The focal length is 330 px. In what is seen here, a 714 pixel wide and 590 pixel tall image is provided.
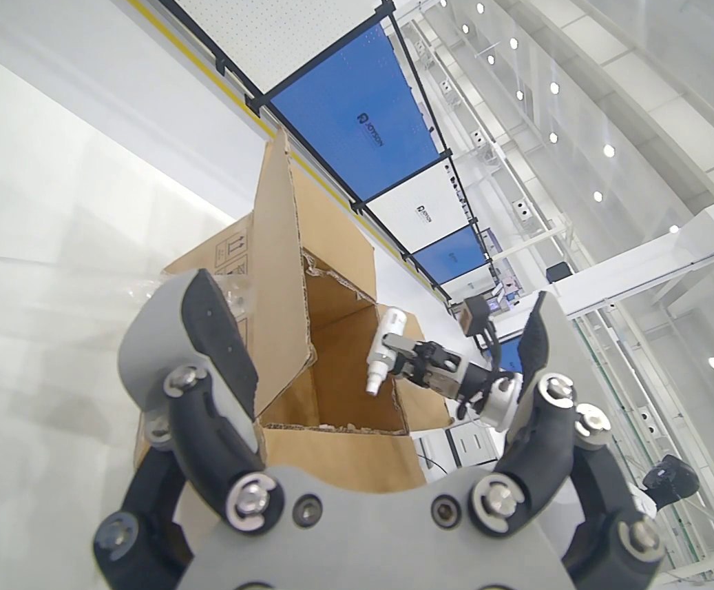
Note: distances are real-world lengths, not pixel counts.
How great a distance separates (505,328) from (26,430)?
6559mm

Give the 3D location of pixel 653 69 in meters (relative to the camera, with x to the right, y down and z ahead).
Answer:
(4.068, -3.108, 3.862)

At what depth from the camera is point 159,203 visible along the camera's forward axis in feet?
1.539

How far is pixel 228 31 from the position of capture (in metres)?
1.857

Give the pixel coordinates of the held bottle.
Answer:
[392, 322]

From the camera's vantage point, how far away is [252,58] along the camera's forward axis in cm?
202.1

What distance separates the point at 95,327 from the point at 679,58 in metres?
6.080

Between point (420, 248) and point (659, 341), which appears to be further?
point (659, 341)

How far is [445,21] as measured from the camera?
639.4 cm

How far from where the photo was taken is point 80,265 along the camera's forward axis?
0.347 metres

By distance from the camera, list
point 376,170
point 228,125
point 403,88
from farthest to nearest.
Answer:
point 376,170 → point 403,88 → point 228,125

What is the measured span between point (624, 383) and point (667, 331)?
1.248 metres

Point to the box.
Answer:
(287, 302)

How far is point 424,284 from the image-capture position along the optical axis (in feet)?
16.223

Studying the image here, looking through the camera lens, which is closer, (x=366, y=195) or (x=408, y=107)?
(x=408, y=107)

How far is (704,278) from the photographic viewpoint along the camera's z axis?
4532 mm

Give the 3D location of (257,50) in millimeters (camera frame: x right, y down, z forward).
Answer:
(-637, -1537, 1985)

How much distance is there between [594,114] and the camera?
15.822 feet

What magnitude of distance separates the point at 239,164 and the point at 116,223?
65.87 inches
